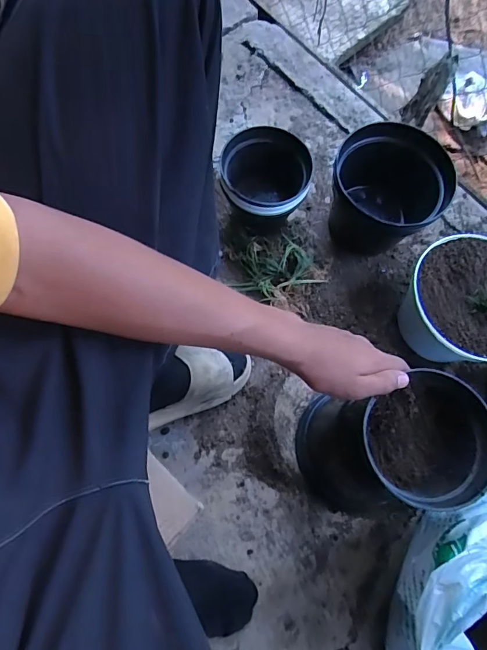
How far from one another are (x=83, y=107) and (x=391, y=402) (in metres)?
0.384

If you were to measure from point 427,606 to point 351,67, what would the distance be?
113.1cm

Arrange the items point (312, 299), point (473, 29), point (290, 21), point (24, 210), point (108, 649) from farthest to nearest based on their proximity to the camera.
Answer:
point (473, 29)
point (290, 21)
point (312, 299)
point (108, 649)
point (24, 210)

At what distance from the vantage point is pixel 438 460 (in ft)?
1.486

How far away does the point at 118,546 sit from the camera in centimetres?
30.2

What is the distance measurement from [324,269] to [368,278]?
0.081 meters

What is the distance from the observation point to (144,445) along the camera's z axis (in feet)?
1.073

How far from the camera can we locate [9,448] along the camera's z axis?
11.61 inches

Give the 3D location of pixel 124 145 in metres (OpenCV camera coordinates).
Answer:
(-0.082, -0.123, 0.297)

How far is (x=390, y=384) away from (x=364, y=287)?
316mm

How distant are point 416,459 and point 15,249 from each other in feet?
1.376

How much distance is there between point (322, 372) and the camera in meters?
0.400

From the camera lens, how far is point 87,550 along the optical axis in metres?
0.296

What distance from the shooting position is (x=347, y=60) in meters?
1.056

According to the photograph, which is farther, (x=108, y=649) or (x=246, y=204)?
(x=246, y=204)

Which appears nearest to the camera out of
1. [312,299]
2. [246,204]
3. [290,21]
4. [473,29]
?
[246,204]

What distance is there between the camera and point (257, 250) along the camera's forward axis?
0.685 m

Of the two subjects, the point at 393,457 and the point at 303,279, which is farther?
the point at 303,279

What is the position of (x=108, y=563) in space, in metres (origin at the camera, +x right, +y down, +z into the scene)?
(-0.093, 0.164, 0.297)

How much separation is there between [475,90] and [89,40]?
1.045 meters

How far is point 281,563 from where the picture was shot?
57.7 cm

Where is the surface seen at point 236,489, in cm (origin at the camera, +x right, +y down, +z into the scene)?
(-1.0, 22.9, 60.4)
